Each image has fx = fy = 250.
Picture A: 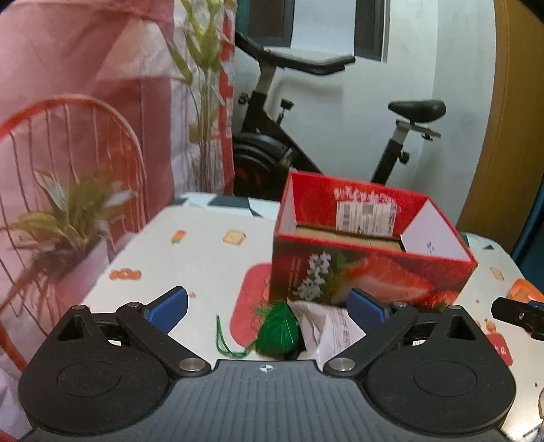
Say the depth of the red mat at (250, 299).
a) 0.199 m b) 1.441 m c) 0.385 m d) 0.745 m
c
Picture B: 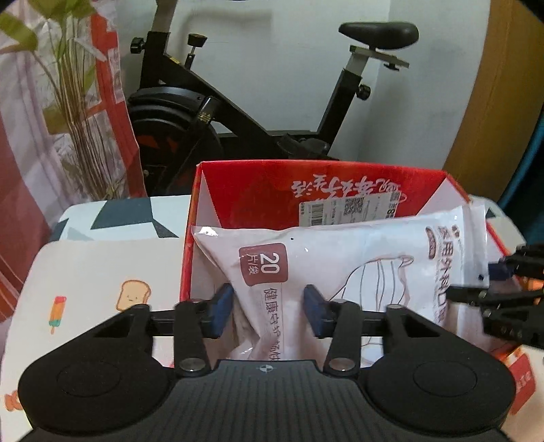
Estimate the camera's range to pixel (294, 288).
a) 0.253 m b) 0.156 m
b
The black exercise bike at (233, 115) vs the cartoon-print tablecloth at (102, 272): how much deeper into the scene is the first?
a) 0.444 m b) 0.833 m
a
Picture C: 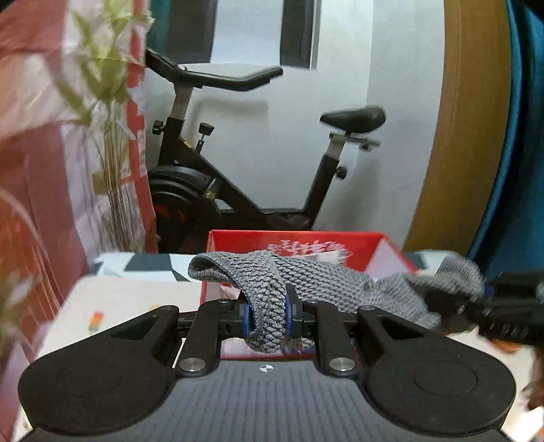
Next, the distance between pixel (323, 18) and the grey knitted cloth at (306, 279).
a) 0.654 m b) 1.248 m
b
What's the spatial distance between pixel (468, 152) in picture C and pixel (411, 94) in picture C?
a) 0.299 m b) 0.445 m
a
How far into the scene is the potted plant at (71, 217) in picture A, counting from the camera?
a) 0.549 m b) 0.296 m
b
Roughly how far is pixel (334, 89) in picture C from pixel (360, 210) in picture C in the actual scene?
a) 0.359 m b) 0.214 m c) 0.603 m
c
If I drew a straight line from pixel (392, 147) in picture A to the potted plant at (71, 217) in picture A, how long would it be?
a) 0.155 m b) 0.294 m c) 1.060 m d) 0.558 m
c
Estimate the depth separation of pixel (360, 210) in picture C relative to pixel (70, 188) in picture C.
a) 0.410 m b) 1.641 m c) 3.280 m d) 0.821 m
d
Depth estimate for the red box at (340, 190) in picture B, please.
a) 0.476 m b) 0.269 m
b
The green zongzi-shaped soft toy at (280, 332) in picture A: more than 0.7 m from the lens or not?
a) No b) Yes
a
